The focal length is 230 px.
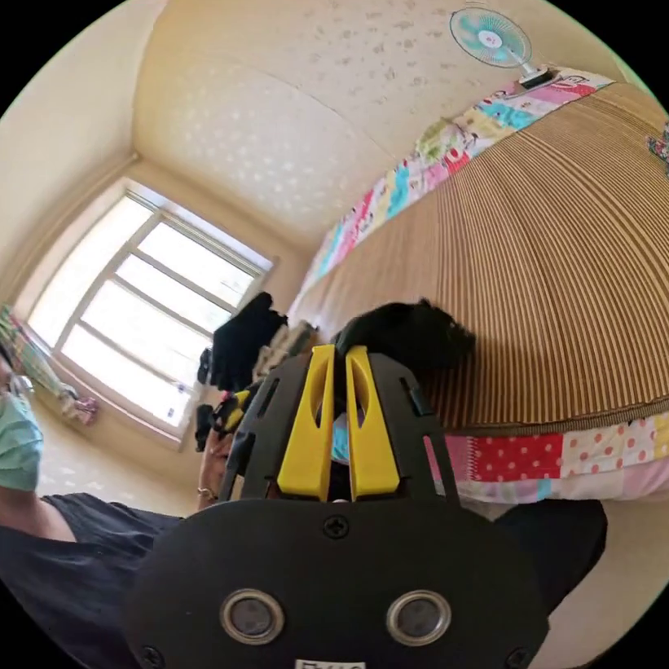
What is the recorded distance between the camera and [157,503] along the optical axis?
1091 mm

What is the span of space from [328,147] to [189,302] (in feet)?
5.99

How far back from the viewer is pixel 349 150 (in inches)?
54.40

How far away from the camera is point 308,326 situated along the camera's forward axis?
99.7 cm

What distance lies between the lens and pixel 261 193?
1.91 m

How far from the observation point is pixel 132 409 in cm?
138.9

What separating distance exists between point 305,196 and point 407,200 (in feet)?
4.19

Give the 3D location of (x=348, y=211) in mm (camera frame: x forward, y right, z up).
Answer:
(1856, 120, 1079)

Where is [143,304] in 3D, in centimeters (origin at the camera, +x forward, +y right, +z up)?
(172.0, -180.1, 31.9)

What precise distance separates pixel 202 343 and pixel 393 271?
1.91 m

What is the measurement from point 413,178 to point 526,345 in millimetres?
1139

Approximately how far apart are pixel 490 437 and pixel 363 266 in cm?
79.1

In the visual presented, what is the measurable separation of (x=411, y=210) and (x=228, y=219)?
2042 millimetres

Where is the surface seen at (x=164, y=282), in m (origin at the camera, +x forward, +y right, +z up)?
(1.869, -1.673, 0.542)

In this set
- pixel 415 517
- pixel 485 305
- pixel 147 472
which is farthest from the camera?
pixel 147 472

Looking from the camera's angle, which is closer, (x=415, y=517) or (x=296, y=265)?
(x=415, y=517)

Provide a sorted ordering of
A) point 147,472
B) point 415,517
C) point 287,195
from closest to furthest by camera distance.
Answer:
1. point 415,517
2. point 147,472
3. point 287,195

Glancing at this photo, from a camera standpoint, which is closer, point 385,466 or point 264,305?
point 385,466

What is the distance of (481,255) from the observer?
1.290 feet

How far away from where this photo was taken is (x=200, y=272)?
6.870 feet

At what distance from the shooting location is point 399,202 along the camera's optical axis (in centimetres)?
96.4

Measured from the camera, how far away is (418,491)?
53 millimetres

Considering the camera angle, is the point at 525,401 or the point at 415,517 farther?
the point at 525,401
